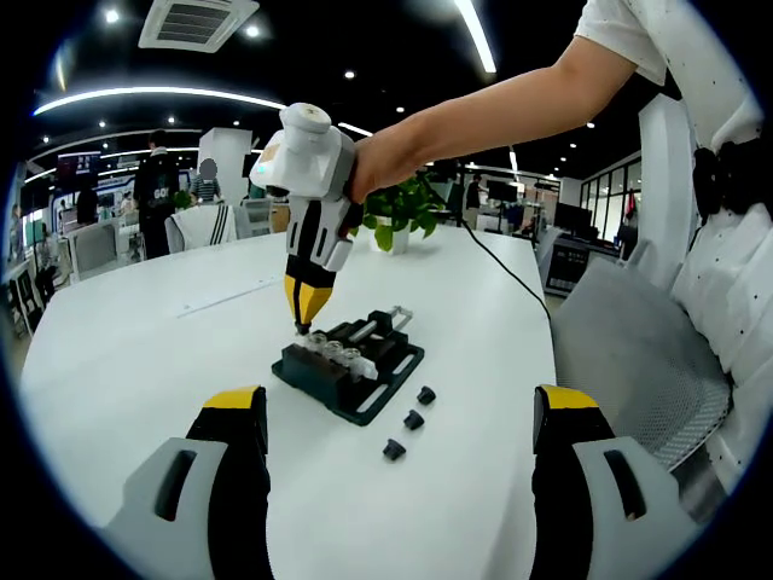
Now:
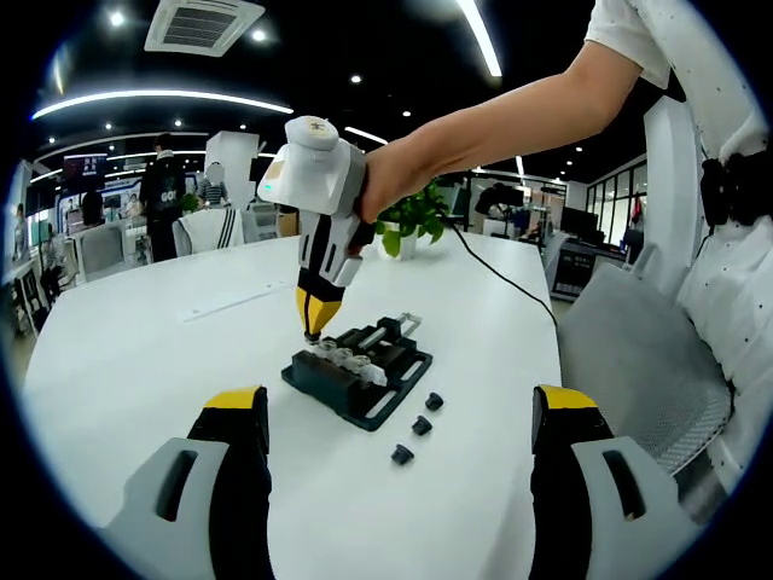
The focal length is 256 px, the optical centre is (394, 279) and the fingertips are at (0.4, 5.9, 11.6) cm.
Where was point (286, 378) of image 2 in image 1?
[277, 372]
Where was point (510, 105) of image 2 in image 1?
[496, 96]
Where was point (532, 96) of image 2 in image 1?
[517, 87]
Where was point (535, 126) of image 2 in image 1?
[521, 116]
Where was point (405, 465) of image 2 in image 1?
[397, 460]
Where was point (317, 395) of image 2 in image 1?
[306, 389]
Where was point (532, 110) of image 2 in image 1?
[517, 101]
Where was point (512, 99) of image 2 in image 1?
[498, 91]
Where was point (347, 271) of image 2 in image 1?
[338, 254]
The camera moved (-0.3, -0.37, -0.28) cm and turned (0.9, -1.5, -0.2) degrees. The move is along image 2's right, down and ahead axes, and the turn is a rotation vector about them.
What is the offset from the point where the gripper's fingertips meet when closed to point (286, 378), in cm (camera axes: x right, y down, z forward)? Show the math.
In image 1: (277, 372)
Lens distortion: too large to triangulate
Depth by eye ≈ 26.8 cm
Right of the camera ≈ -12.8 cm
Down from the camera ≈ 11.8 cm
Offset = (right, down, depth) − fingertips = (-12.8, 11.8, 26.8) − (0.4, 5.9, 11.6) = (-13.2, 5.9, 15.2) cm
Between the fingers? no
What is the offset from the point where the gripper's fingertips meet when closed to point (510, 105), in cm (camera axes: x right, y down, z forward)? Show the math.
In image 1: (496, 96)
Lens distortion: too large to triangulate
Depth by eye ≈ 16.3 cm
Right of the camera ≈ 9.8 cm
Down from the camera ≈ -14.7 cm
Offset = (right, down, depth) − fingertips = (9.8, -14.7, 16.3) − (0.4, 5.9, 11.6) = (9.4, -20.6, 4.7) cm
Between the fingers? no
